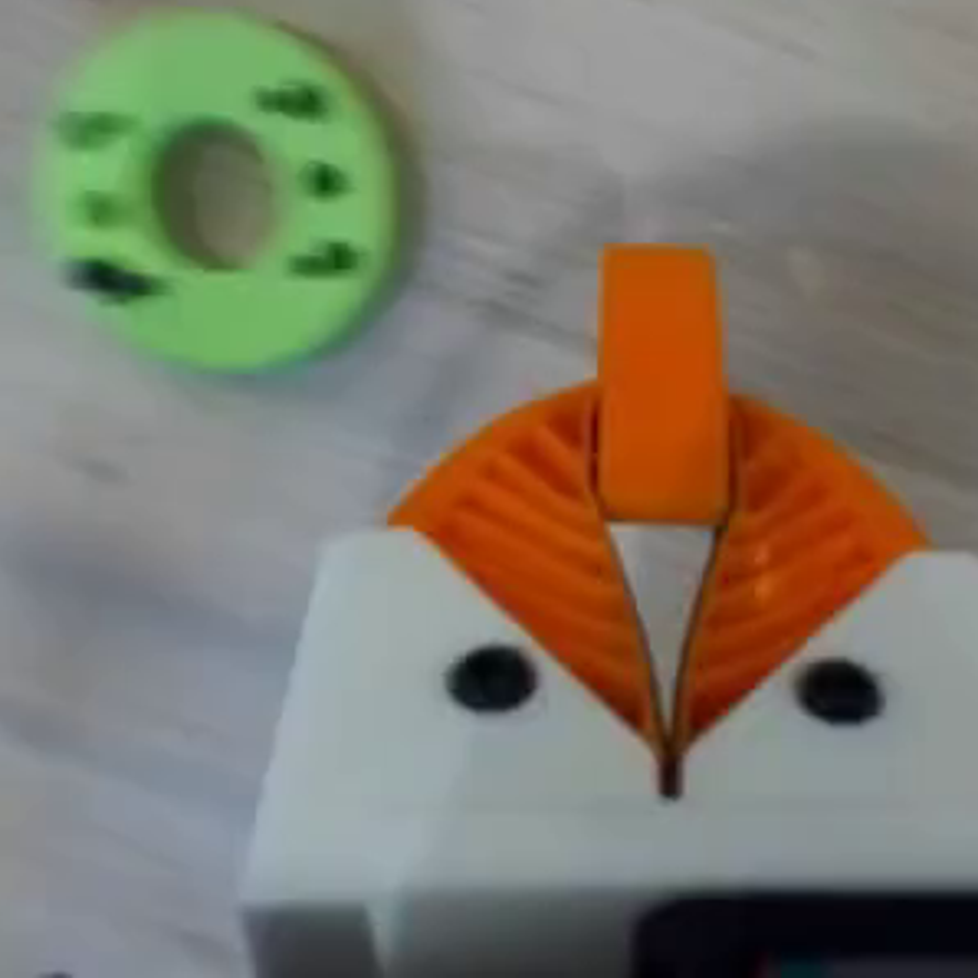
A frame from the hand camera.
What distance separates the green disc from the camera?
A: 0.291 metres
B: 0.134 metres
A
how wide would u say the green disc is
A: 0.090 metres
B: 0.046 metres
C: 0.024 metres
A
